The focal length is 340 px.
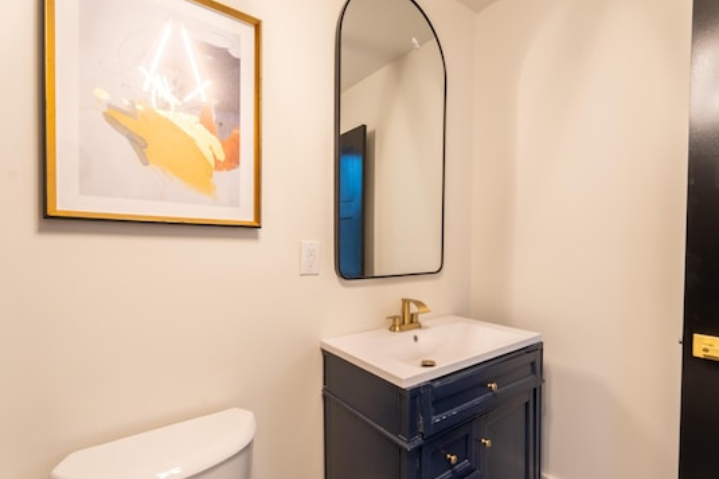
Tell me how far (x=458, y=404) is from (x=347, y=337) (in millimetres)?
474

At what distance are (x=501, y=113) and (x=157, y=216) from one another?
1.55 metres

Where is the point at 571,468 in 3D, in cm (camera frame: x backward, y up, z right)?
(-140, -98, 91)

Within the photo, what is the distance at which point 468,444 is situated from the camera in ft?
3.45

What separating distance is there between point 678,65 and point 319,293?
146 cm

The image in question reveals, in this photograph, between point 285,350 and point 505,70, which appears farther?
point 505,70

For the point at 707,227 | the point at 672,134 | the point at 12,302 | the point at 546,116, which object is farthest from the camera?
the point at 546,116

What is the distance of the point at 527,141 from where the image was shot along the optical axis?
1590 millimetres

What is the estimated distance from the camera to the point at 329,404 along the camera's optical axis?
1.24 m

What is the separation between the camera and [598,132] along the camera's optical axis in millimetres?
1359

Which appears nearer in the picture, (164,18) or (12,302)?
(12,302)

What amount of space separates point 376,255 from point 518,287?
72 centimetres

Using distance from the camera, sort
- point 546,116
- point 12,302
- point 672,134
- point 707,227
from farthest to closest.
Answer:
1. point 546,116
2. point 672,134
3. point 707,227
4. point 12,302

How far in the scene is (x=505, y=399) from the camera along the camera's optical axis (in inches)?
46.0

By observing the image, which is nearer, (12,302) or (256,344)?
(12,302)

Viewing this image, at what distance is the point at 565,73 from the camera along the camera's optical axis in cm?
146

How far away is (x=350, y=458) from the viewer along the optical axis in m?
1.13

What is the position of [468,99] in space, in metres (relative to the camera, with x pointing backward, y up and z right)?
(-1.81, 0.72, 0.57)

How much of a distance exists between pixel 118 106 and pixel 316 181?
609mm

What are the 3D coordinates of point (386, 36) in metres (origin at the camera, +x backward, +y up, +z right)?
(-1.50, 0.85, 0.12)

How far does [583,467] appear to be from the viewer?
4.46 feet

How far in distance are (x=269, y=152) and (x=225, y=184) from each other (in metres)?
0.20

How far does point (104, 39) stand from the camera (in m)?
0.91
